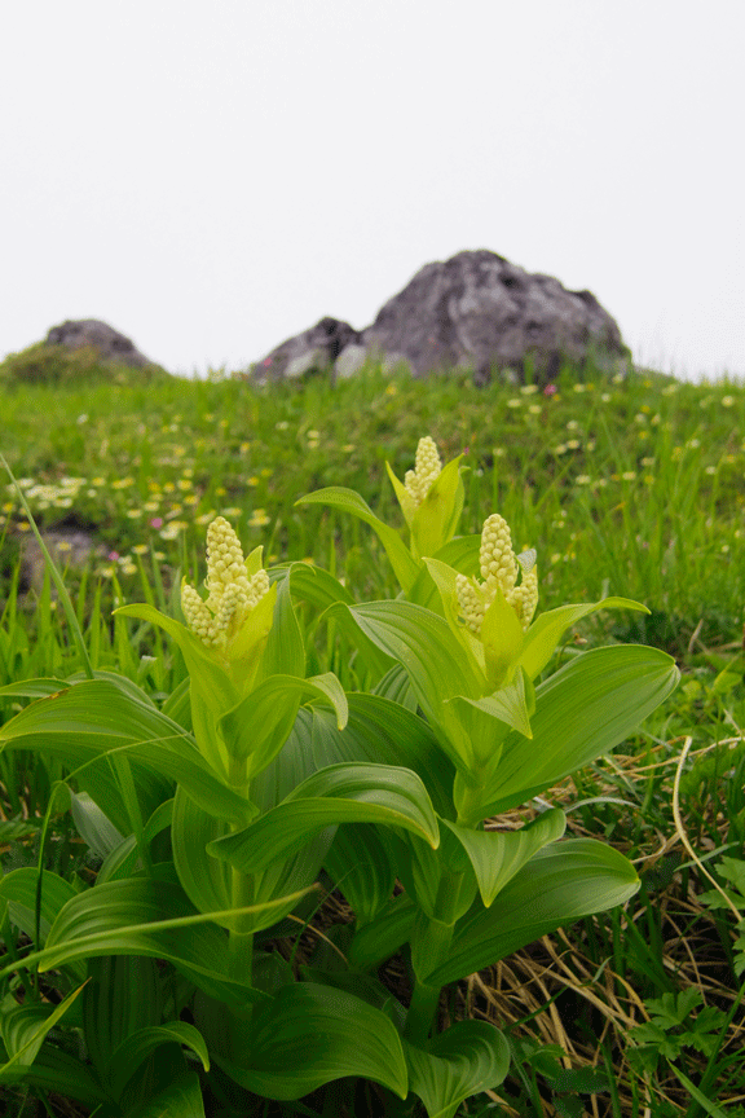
Ranking the plant stem at column 436, row 954 and the unopened flower bud at column 423, row 470 by distance from the camera, which comes out farther? Tell me briefly.
The unopened flower bud, I'd say.

Ranking the cream flower bud cluster at column 223, row 588 and the point at column 409, row 932 by distance from the camera, which comes out farther? Tell me briefly.
The point at column 409, row 932, I'd say.

Under 200 cm from the camera, the green leaf at column 145, row 934? Reply YES or NO.
YES.

Looking at this photo, what's the depth of the point at column 410, row 642? Tell me briefly.
81 cm from the camera.

I want to know how far the point at column 405, row 792 is from the camera. Tell me briefly.
About 74 cm.

In the actual world, the green leaf at column 145, row 934 is how far from the plant stem at column 436, row 954? Tell me briefly.
About 21 cm, straight-line.

Find the depth of the point at column 436, row 905. Tell me briefly.
Somewhere near 83 cm.

